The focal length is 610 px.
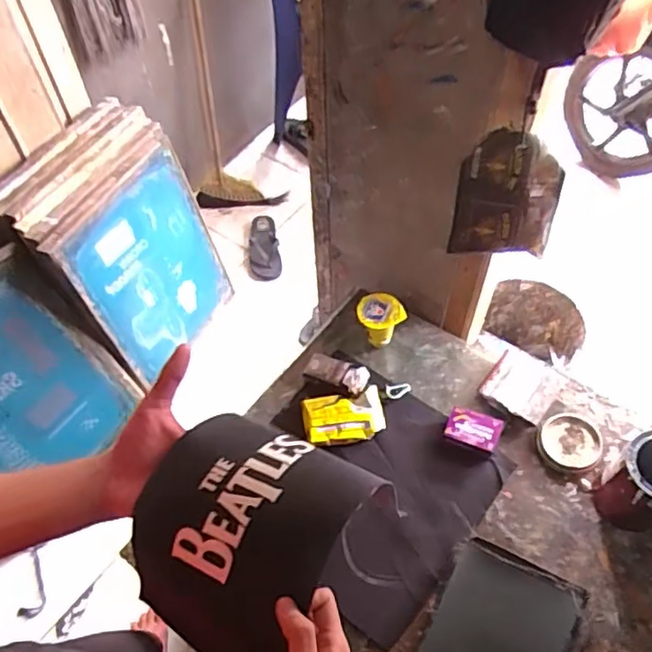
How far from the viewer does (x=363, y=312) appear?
105.6cm

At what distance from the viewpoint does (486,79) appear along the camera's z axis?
826mm

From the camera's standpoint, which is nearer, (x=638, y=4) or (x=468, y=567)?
(x=638, y=4)

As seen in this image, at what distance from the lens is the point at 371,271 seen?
1.25 m

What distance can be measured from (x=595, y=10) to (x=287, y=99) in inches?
77.54

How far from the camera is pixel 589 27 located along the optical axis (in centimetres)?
57.3

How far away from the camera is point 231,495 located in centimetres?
48.2

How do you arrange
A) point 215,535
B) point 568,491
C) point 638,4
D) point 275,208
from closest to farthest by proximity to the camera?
point 215,535 < point 638,4 < point 568,491 < point 275,208

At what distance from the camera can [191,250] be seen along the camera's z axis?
5.860ft

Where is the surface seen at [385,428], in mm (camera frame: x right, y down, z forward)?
(101, 178, 1004)

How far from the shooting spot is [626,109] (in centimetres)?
210.3

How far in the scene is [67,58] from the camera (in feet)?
5.40

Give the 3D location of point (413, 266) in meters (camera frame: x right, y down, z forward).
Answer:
(0.166, -0.103, 1.182)

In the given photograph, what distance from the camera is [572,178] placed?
2405mm

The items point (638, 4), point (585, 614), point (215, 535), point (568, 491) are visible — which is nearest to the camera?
point (215, 535)

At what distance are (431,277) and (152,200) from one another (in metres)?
0.81

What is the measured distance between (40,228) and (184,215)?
1.328 feet

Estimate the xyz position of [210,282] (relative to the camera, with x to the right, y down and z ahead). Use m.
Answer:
(-0.345, -0.116, 1.889)

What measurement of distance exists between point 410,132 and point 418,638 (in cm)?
73.9

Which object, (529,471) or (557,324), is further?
(557,324)

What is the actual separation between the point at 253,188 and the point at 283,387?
1371 millimetres

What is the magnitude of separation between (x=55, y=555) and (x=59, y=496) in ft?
3.86

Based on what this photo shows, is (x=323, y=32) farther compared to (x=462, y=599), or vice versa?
(x=323, y=32)
